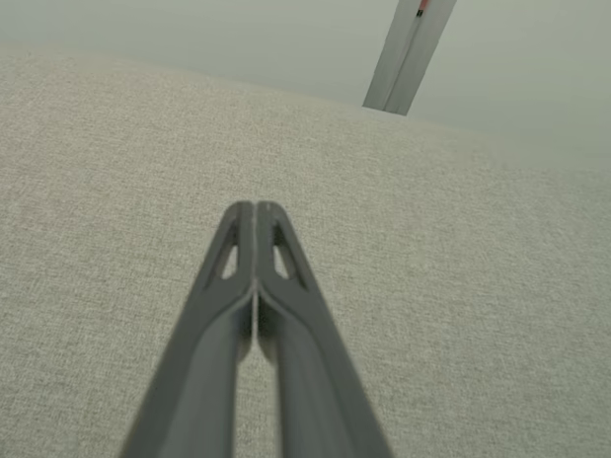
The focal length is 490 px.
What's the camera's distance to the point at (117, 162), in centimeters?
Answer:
Roughly 30.4cm from the viewpoint.
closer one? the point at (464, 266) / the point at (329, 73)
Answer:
I'd say the point at (464, 266).
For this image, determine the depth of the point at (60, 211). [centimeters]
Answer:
Its depth is about 25.8cm.
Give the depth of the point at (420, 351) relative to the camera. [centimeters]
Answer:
Around 25.4cm.
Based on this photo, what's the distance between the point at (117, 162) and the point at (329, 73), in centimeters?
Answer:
Close to 53.4cm.
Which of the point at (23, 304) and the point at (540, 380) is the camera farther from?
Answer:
That would be the point at (540, 380).
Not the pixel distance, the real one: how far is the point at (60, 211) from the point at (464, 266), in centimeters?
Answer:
I'd say 24.2cm.
